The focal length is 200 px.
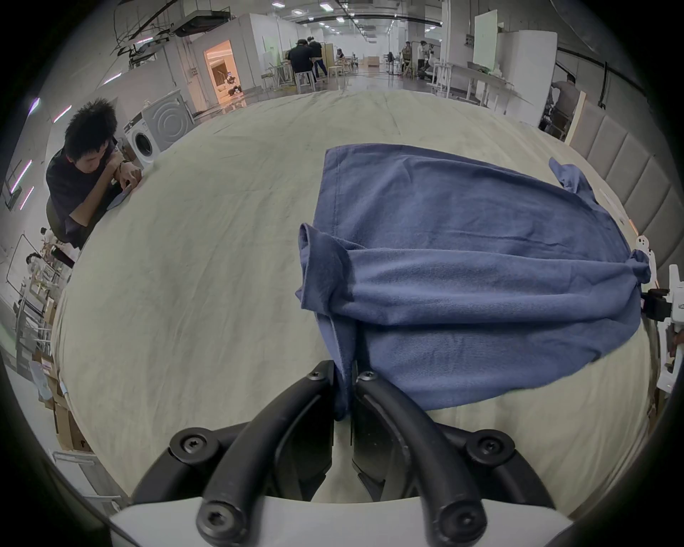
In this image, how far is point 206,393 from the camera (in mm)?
104

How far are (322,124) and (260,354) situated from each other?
0.40 meters

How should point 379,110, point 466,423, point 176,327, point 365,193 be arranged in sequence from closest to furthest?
point 466,423 → point 176,327 → point 365,193 → point 379,110

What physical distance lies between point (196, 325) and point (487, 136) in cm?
58.1

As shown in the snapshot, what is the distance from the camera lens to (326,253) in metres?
0.12

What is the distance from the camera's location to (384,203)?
0.18 meters

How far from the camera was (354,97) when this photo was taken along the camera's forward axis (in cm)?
47.2

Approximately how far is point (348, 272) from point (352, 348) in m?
0.05

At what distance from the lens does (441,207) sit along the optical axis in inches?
6.73

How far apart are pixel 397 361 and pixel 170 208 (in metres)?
0.35

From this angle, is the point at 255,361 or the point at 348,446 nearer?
the point at 348,446

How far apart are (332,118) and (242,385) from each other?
0.46 m

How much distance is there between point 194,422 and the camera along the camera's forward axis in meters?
0.09

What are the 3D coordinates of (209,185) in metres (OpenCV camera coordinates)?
(-0.197, -0.133, 0.242)

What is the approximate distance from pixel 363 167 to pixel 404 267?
14.7 cm

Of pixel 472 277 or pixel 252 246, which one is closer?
pixel 472 277

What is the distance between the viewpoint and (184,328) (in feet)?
0.43

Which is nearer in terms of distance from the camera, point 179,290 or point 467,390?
point 467,390

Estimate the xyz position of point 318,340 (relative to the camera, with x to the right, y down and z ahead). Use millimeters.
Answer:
(-15, 41, 122)

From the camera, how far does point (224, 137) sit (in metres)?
0.37

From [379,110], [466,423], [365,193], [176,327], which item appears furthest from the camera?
[379,110]

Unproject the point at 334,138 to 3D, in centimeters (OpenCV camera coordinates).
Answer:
(-1.3, -21.4, 27.4)

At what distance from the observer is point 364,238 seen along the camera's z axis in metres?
0.16
